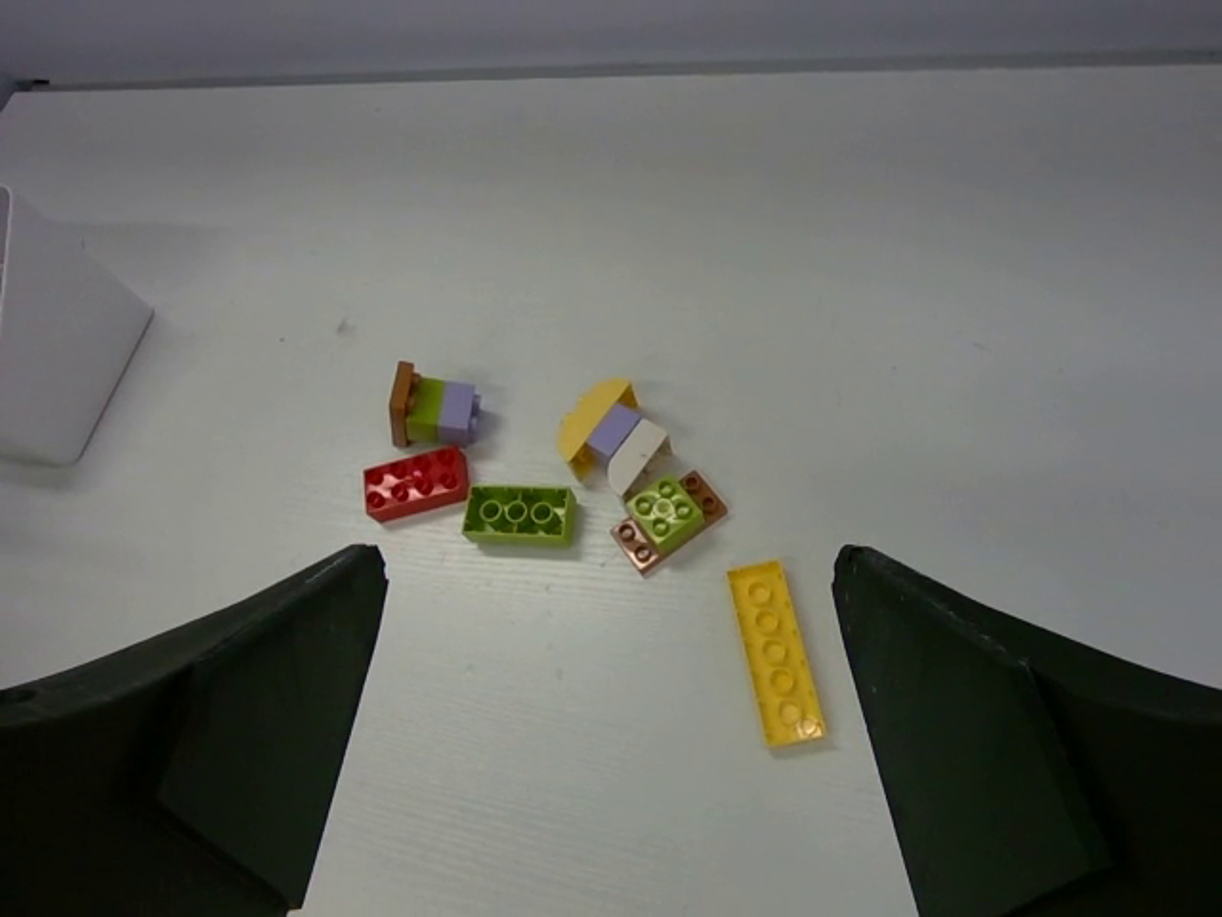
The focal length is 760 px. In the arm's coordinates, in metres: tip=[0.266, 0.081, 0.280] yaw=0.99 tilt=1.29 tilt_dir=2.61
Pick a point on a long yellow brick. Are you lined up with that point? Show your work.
Long yellow brick: at (778, 652)
Where the gripper would land, going straight down: (704, 714)
Error right in the image ≈ 0.042 m
Error up in the image ≈ 0.030 m
Image right, in the arm's axes = (cos(yaw), sin(yaw)) = (cos(0.99), sin(0.99)) = (0.549, 0.836)
Image up, in the arm's axes = (-sin(yaw), cos(yaw)) = (-0.836, 0.549)
Move = error right × image right + error up × image up = 0.042 × (0.549, 0.836) + 0.030 × (-0.836, 0.549) = (-0.002, 0.052) m
New position = tip + move = (0.266, 0.081) + (-0.002, 0.052) = (0.264, 0.133) m
Length of the move = √((-0.002)² + 0.052²) = 0.052 m
Lined up (within 0.02 m)? 0.052 ≥ 0.02, so no
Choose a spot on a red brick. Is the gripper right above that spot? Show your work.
Red brick: at (415, 484)
Where the gripper would land, going straight down: (704, 714)
Error right in the image ≈ -0.171 m
Error up in the image ≈ 0.138 m
Image right, in the arm's axes = (cos(yaw), sin(yaw)) = (cos(0.99), sin(0.99)) = (0.549, 0.836)
Image up, in the arm's axes = (-sin(yaw), cos(yaw)) = (-0.836, 0.549)
Move = error right × image right + error up × image up = -0.171 × (0.549, 0.836) + 0.138 × (-0.836, 0.549) = (-0.209, -0.067) m
New position = tip + move = (0.266, 0.081) + (-0.209, -0.067) = (0.057, 0.014) m
Length of the move = √((-0.209)² + (-0.067)²) = 0.219 m
Lined up (within 0.02 m)? 0.219 ≥ 0.02, so no
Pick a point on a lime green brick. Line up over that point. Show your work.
Lime green brick: at (520, 514)
Where the gripper would land, going straight down: (704, 714)
Error right in the image ≈ -0.104 m
Error up in the image ≈ 0.116 m
Image right, in the arm's axes = (cos(yaw), sin(yaw)) = (cos(0.99), sin(0.99)) = (0.549, 0.836)
Image up, in the arm's axes = (-sin(yaw), cos(yaw)) = (-0.836, 0.549)
Move = error right × image right + error up × image up = -0.104 × (0.549, 0.836) + 0.116 × (-0.836, 0.549) = (-0.154, -0.023) m
New position = tip + move = (0.266, 0.081) + (-0.154, -0.023) = (0.112, 0.058) m
Length of the move = √((-0.154)² + (-0.023)²) = 0.156 m
Already lined up (within 0.02 m)? 0.156 ≥ 0.02, so no
